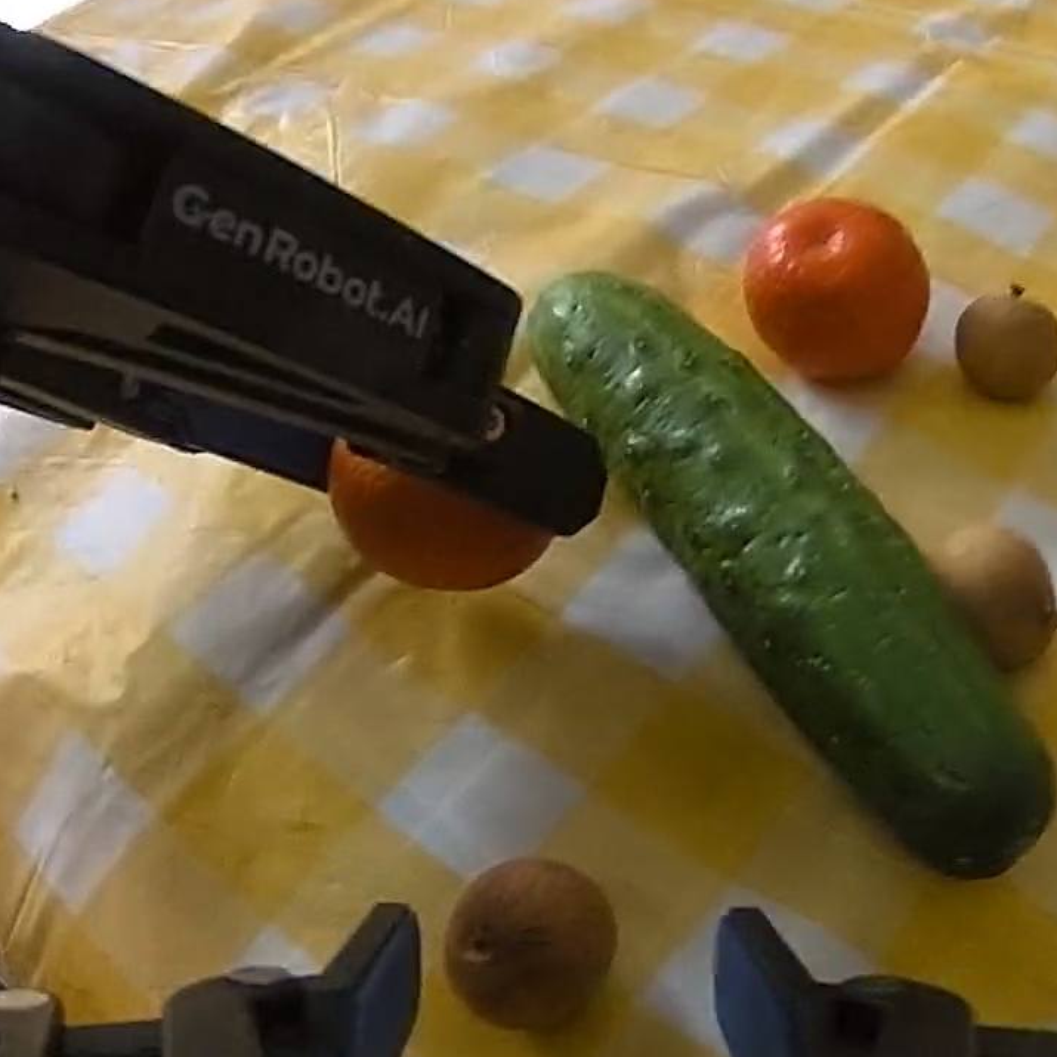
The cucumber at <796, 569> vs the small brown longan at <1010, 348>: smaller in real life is the small brown longan.
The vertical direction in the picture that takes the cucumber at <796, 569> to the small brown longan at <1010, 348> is up.
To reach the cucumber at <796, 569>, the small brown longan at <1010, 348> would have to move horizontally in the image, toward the left.
